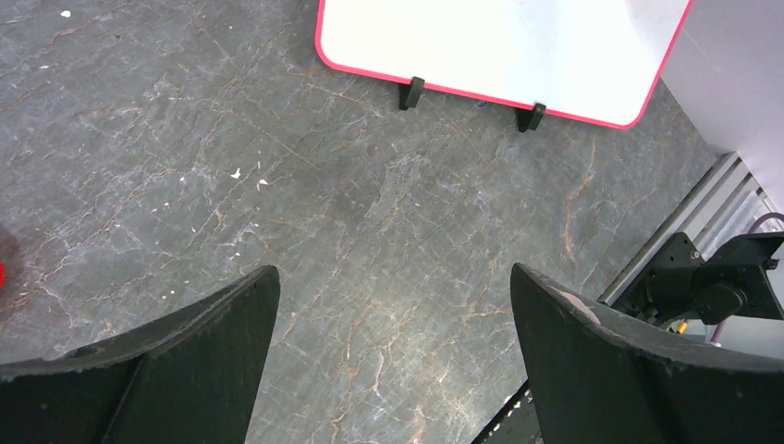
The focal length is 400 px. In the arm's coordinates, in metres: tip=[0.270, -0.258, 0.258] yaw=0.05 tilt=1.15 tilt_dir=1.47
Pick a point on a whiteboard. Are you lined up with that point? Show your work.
Whiteboard: pixel (567, 55)
Where the gripper would land, going straight down: (314, 304)
Error right in the image ≈ 0.263 m
Error up in the image ≈ 0.277 m
Image right, in the arm's axes = (cos(yaw), sin(yaw)) = (cos(0.05), sin(0.05)) = (0.999, 0.050)
Image up, in the arm's axes = (-sin(yaw), cos(yaw)) = (-0.050, 0.999)
Move = error right × image right + error up × image up = 0.263 × (0.999, 0.050) + 0.277 × (-0.050, 0.999) = (0.249, 0.290) m
New position = tip + move = (0.270, -0.258) + (0.249, 0.290) = (0.519, 0.032) m
Length of the move = √(0.249² + 0.290²) = 0.382 m
Lined up (within 0.02 m)? 0.382 ≥ 0.02, so no
